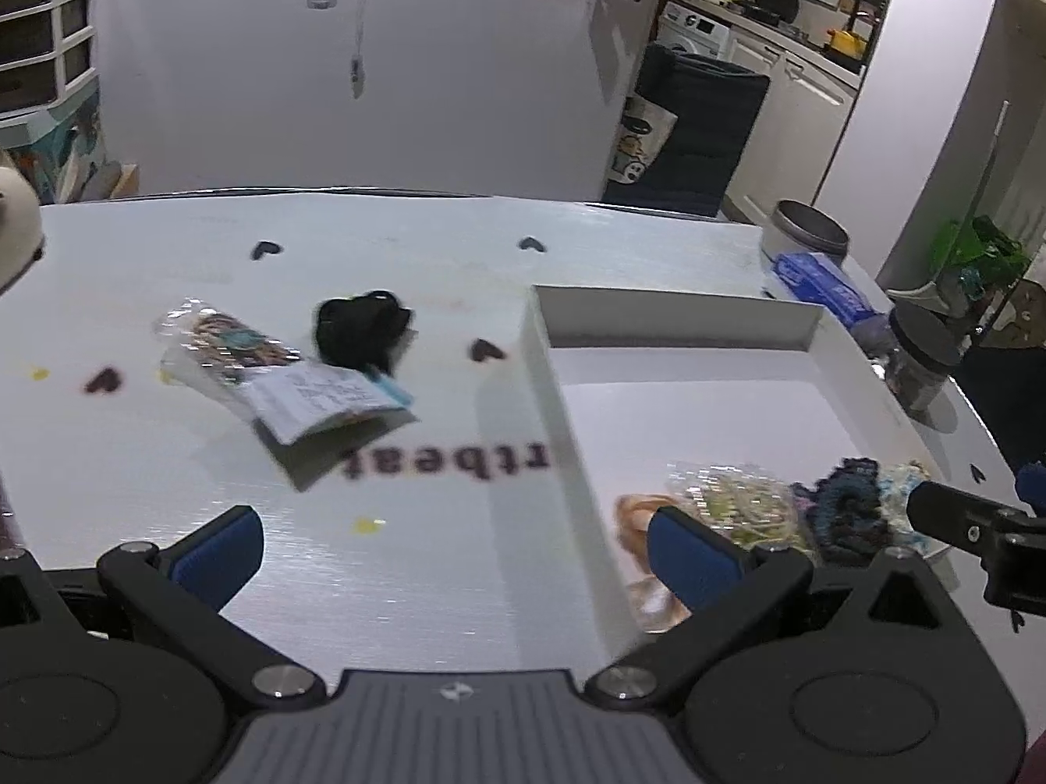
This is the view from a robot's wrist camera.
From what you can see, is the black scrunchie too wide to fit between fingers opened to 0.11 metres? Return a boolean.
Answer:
False
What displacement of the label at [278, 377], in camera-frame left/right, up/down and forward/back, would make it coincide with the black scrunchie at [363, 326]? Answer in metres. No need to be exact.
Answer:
0.05 to the right, 0.03 up and 0.03 forward
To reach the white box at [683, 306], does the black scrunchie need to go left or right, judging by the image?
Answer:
right
